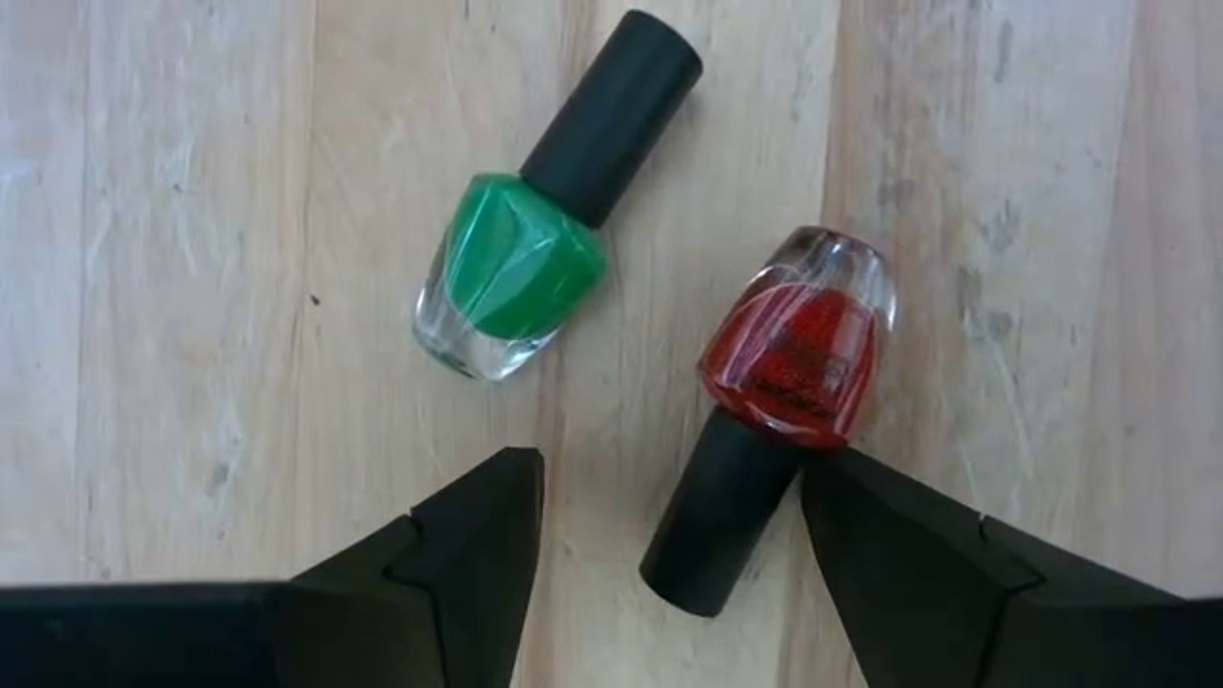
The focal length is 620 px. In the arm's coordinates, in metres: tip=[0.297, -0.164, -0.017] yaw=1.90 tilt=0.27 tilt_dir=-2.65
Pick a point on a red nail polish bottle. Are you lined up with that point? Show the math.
Red nail polish bottle: pixel (774, 415)
Spot straight below the gripper: (673, 458)
Offset right in the picture ≈ 0.014 m
Offset up in the picture ≈ 0.012 m
Picture right, in the arm's axes = (cos(yaw), sin(yaw)) = (cos(1.90), sin(1.90)) = (-0.323, 0.946)
Picture up, in the arm's axes = (-sin(yaw), cos(yaw)) = (-0.946, -0.323)
Move = offset right × picture right + offset up × picture up = 0.014 × (-0.323, 0.946) + 0.012 × (-0.946, -0.323) = (-0.016, 0.009) m
Goal = tip + move = (0.297, -0.164) + (-0.016, 0.009) = (0.281, -0.155) m
Length of the move = √((-0.016)² + 0.009²) = 0.018 m
Lined up (within 0.02 m)? 0.018 < 0.02, so yes
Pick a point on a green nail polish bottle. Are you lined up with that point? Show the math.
Green nail polish bottle: pixel (545, 205)
Spot straight below the gripper: (673, 458)
Offset right in the picture ≈ -0.019 m
Offset up in the picture ≈ 0.043 m
Picture right, in the arm's axes = (cos(yaw), sin(yaw)) = (cos(1.90), sin(1.90)) = (-0.323, 0.946)
Picture up, in the arm's axes = (-sin(yaw), cos(yaw)) = (-0.946, -0.323)
Move = offset right × picture right + offset up × picture up = -0.019 × (-0.323, 0.946) + 0.043 × (-0.946, -0.323) = (-0.035, -0.032) m
Goal = tip + move = (0.297, -0.164) + (-0.035, -0.032) = (0.262, -0.196) m
Length of the move = √((-0.035)² + (-0.032)²) = 0.047 m
Lined up (within 0.02 m)? 0.047 ≥ 0.02, so no
